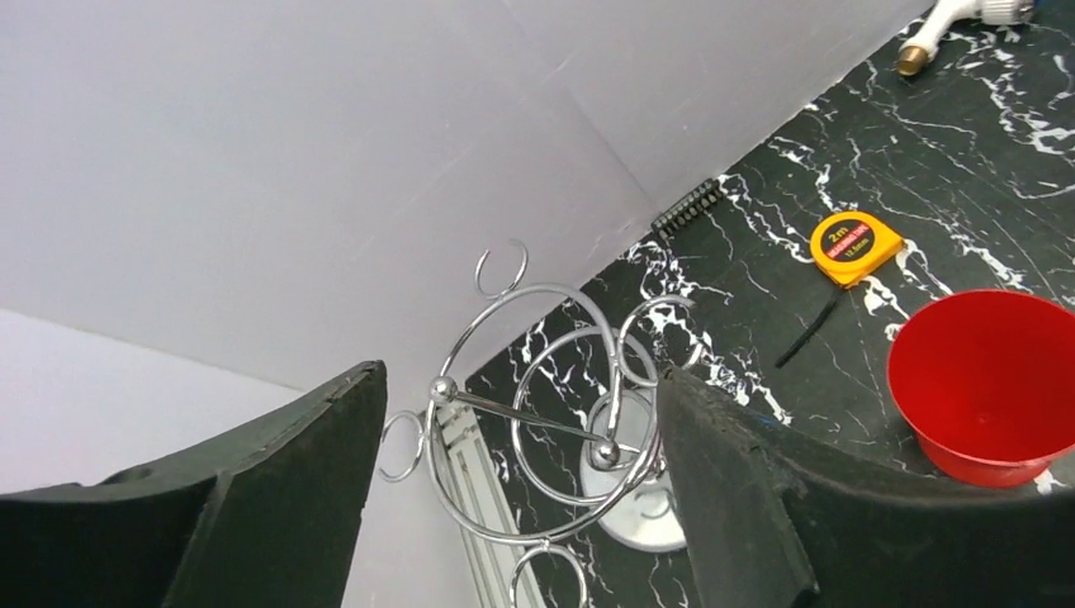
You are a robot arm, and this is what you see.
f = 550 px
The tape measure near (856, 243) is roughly 0.059 m across.
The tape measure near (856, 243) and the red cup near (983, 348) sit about 0.169 m from each other.
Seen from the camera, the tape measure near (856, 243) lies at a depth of 0.448 m.
